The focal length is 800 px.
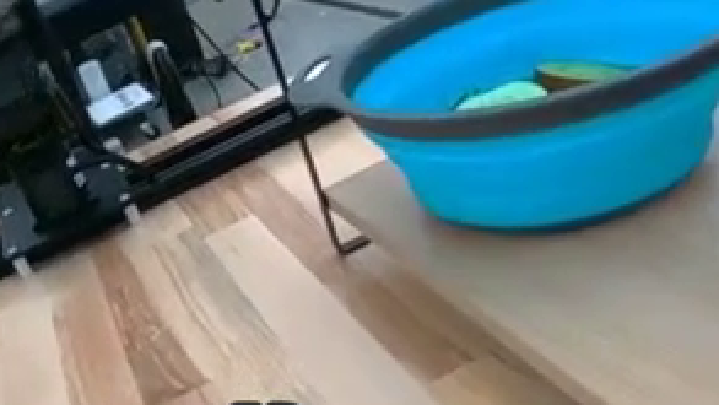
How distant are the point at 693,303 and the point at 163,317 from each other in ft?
1.056

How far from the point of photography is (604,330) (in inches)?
13.05

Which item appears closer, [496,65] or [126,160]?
[496,65]

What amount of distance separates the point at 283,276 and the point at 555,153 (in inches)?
9.00

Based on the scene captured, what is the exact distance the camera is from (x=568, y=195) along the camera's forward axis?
0.376m

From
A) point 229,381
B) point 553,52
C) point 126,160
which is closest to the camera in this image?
point 229,381

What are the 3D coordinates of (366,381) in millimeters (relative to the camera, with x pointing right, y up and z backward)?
(3, -92, -414)

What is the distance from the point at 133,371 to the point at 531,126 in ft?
0.913

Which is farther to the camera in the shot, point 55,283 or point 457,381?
point 55,283

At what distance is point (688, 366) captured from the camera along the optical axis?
0.998 feet

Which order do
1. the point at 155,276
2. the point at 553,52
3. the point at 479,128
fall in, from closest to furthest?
the point at 479,128
the point at 553,52
the point at 155,276

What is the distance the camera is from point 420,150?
0.379 meters

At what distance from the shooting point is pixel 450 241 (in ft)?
1.362

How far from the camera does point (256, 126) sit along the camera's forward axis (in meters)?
0.759

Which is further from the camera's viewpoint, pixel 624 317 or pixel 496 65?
pixel 496 65

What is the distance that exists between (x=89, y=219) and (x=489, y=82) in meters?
0.357

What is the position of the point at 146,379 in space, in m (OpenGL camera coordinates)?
(-0.128, -0.106, -0.463)

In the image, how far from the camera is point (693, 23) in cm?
44.3

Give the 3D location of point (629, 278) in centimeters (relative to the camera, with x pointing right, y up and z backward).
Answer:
(10.8, -3.3, -35.5)

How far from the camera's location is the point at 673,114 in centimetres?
36.0

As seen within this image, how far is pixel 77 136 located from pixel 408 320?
15.12 inches

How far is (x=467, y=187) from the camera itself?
0.383m

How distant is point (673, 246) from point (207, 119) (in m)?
0.589
